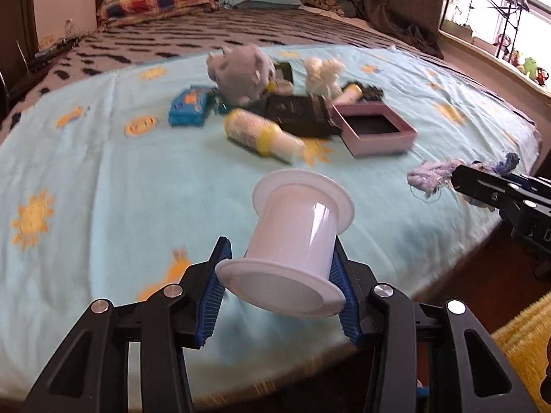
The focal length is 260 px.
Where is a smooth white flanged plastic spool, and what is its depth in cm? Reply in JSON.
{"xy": [293, 239], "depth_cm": 8.8}
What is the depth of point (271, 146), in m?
0.230
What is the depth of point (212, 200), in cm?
19.3
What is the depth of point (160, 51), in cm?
56.4
